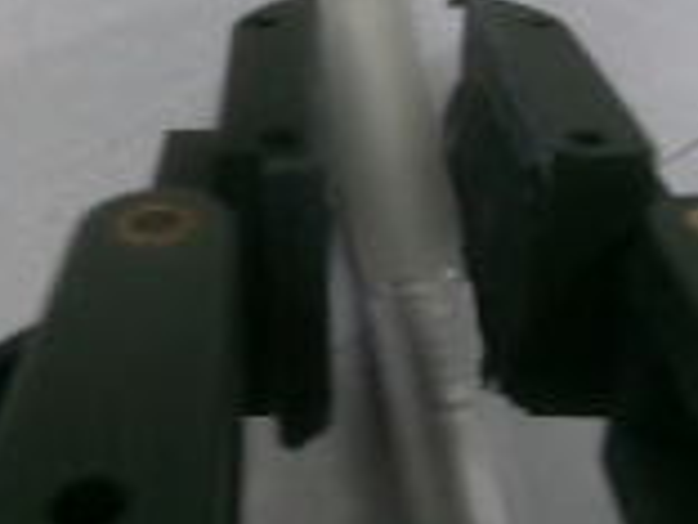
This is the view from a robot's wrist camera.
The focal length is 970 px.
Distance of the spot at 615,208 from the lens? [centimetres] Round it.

The camera is 8 centimetres from the spot at 615,208.

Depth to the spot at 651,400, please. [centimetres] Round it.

I'd say 8 centimetres.

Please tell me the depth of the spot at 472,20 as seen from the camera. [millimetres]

96 millimetres.

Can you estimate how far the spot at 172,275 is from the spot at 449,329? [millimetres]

35 millimetres

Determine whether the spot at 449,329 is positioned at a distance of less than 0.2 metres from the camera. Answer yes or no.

Yes.

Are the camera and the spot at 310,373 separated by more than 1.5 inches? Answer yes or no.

Yes.

